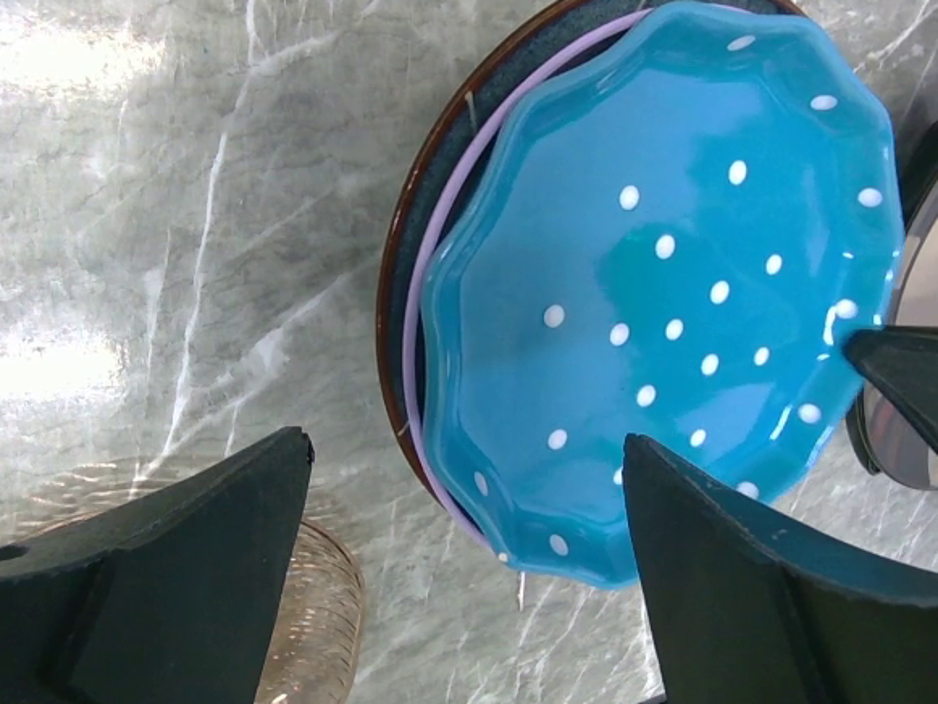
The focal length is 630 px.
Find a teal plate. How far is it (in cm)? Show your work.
Pixel: (677, 236)
Edge pixels: (514, 567), (809, 22)
Size in the image = √((809 − 514)² + (567 − 22)²) = 620 px
Real size ≈ 19.1 cm
Distance = focal length × real size ÷ size in the image = 630 × 19.1 ÷ 620 = 19.4 cm
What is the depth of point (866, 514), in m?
0.44
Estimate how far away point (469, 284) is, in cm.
18.3
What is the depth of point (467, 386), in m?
0.19
